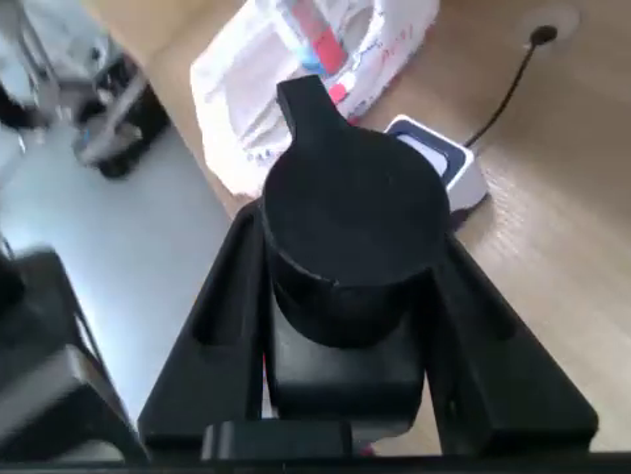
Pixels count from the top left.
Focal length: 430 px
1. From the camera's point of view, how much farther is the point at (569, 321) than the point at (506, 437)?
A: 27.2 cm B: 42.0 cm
A
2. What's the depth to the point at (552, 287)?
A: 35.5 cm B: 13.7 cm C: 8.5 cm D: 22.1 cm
A
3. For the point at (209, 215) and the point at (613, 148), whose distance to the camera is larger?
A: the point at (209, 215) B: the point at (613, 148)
A
